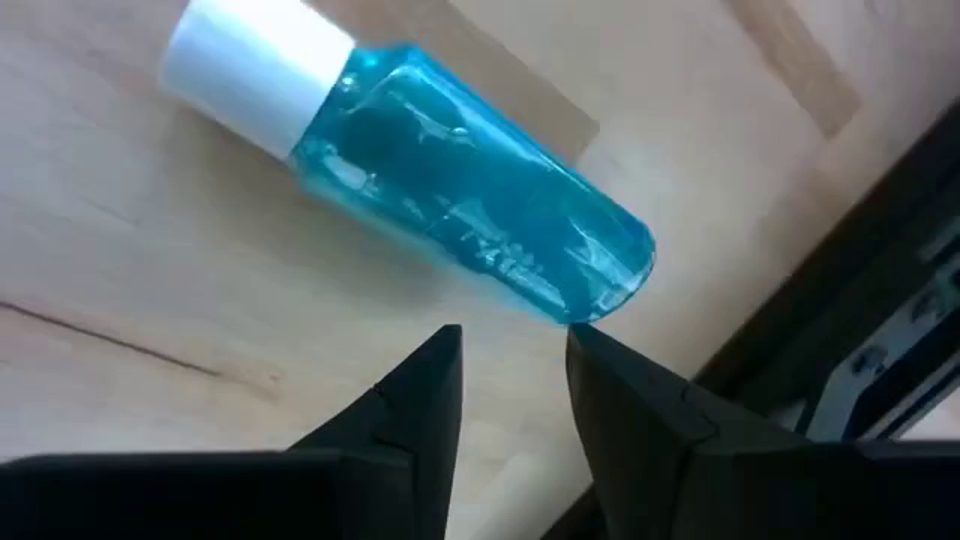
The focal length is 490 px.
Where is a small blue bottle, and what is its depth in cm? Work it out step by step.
Pixel: (395, 144)
Edge pixels: (376, 221), (452, 74)
Size in pixels = √((452 − 376)² + (221 − 74)²) = 165 px
Physical size ≈ 2.8 cm
Distance = focal length × physical size / size in pixels = 490 × 2.8 / 165 = 8.3 cm
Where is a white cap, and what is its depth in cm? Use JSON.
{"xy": [258, 53], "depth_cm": 6.9}
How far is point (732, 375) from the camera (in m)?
0.147
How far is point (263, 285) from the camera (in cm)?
10.5
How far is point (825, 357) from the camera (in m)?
0.132
